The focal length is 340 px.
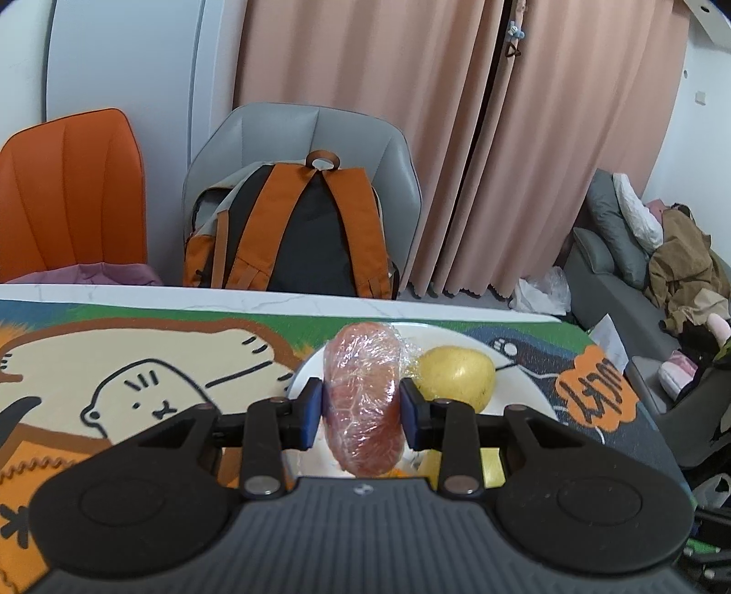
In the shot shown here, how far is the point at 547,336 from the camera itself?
0.39 meters

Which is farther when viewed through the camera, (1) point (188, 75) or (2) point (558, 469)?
(1) point (188, 75)

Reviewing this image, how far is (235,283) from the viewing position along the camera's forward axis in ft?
1.62

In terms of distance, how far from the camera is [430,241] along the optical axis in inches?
60.55

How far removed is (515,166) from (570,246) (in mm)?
733

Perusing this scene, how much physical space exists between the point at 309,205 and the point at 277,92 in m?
0.83

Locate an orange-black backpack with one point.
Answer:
(293, 238)

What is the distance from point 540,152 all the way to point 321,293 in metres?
1.40

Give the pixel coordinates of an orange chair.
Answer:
(69,197)

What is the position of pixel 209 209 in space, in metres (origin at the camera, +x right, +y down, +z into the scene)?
(-0.273, -0.169, 0.551)

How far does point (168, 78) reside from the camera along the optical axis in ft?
1.94

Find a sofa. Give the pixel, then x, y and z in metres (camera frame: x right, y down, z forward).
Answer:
(640, 274), at (1.537, -0.163, 1.408)

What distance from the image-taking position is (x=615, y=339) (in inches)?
49.50

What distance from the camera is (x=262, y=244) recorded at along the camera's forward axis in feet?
1.69

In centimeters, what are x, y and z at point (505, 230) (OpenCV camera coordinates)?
(71.5, -36.7, 157.0)

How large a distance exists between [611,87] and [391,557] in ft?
6.81

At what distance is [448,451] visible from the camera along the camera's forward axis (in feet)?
0.24

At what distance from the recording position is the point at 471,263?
1661mm

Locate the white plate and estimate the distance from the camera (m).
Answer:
(521, 389), 0.253 m

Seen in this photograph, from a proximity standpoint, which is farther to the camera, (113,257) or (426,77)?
(426,77)

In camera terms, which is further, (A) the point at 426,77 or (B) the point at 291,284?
(A) the point at 426,77
